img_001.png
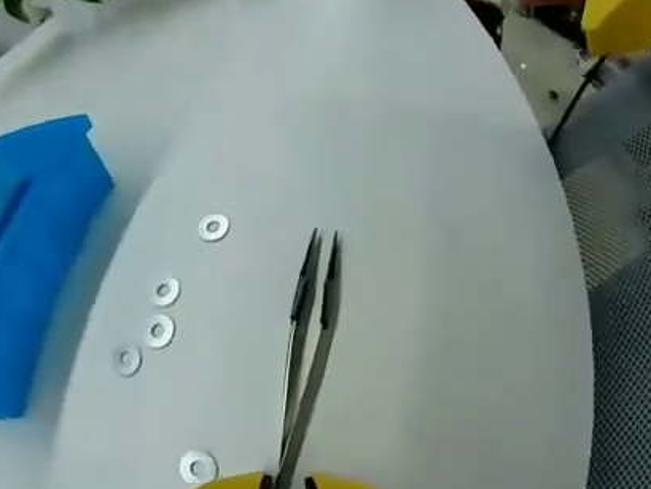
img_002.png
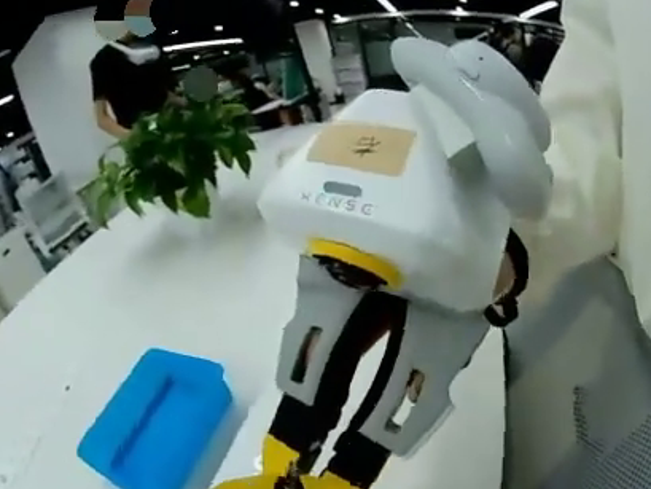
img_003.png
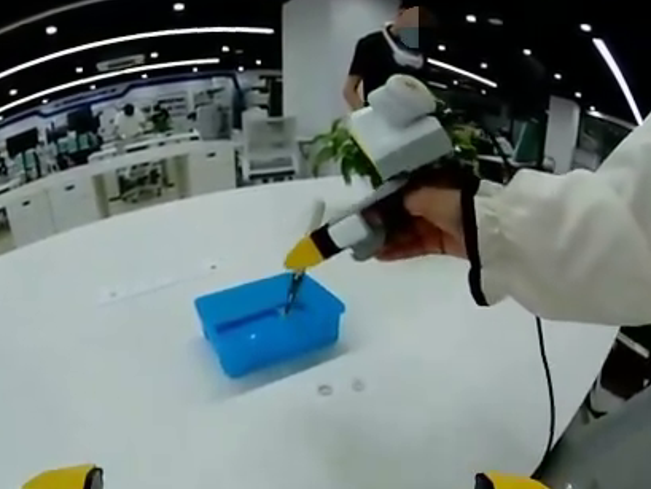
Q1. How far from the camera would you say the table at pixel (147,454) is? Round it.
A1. 0.25 metres

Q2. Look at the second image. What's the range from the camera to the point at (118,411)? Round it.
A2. 0.29 metres

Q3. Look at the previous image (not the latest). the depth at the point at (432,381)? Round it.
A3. 0.11 metres

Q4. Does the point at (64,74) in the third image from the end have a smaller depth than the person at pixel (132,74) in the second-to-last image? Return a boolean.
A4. True

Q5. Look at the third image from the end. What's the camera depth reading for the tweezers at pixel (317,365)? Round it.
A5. 0.13 metres

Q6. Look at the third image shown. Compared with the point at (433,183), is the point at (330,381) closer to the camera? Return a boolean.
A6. False

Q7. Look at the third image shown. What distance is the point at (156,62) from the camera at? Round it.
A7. 4.32 metres

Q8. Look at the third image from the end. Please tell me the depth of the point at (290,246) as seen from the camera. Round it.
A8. 0.16 metres

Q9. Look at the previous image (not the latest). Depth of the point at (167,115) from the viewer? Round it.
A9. 0.57 metres

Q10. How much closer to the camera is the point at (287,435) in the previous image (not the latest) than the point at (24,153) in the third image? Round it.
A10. 3.15 metres

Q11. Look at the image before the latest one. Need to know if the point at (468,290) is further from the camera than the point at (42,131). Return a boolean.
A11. False

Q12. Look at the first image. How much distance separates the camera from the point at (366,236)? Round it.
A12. 0.16 metres

